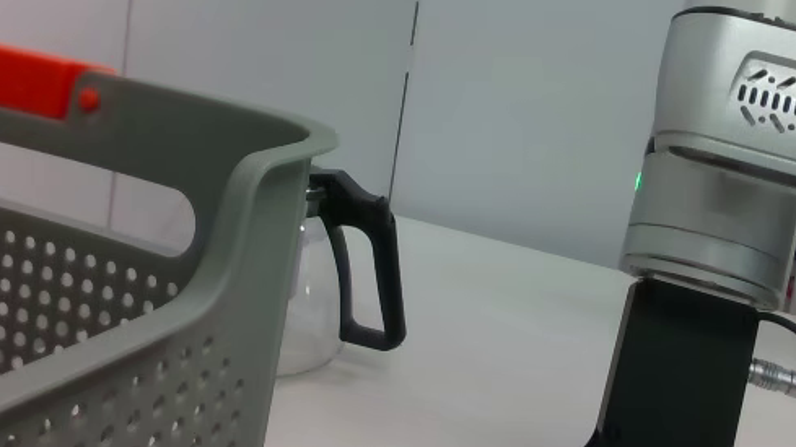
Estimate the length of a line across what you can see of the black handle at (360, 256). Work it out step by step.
True size ≈ 11.4 cm
Endpoints: (338, 171), (386, 350)
Apparent size = sqrt((386 - 338)^2 + (350 - 171)^2) = 185 px
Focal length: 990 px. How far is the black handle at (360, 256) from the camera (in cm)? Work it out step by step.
Depth = focal length * true size / apparent size = 990 * 11.4 / 185 = 61.0 cm
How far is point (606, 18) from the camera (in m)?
0.924
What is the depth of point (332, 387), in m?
0.583
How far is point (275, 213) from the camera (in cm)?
29.7
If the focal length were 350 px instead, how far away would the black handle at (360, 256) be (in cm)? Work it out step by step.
Depth = focal length * true size / apparent size = 350 * 11.4 / 185 = 21.6 cm
